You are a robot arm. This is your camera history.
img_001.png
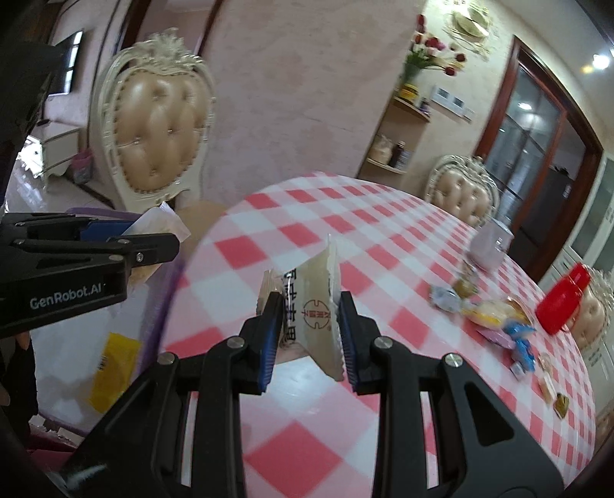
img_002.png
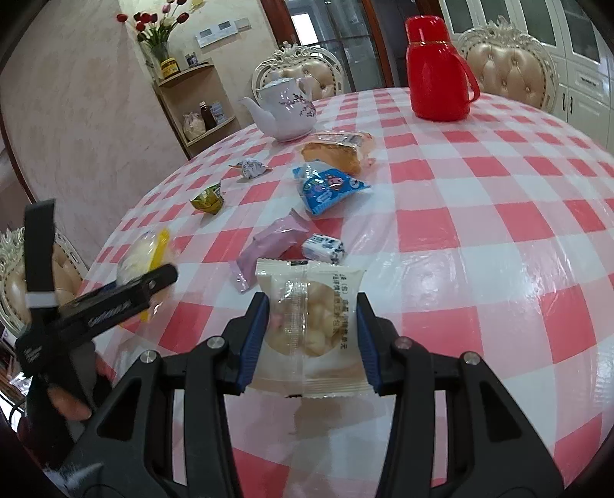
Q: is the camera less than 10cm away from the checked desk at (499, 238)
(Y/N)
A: N
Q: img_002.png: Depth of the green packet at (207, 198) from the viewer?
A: ~34.6cm
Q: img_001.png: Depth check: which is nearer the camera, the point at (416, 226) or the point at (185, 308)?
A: the point at (185, 308)
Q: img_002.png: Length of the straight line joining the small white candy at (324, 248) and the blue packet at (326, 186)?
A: ~8.0cm
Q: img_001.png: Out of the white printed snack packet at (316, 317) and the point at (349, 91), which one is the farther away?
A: the point at (349, 91)
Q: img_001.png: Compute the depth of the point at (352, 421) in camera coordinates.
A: ~15.8cm
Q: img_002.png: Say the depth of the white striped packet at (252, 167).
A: ~41.2cm
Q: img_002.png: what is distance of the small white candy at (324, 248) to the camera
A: ~20.4cm
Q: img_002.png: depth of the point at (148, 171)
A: ~94.0cm
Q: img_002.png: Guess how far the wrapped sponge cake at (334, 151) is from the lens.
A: ~30.6cm
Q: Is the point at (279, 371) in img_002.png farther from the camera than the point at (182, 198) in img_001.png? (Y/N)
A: N
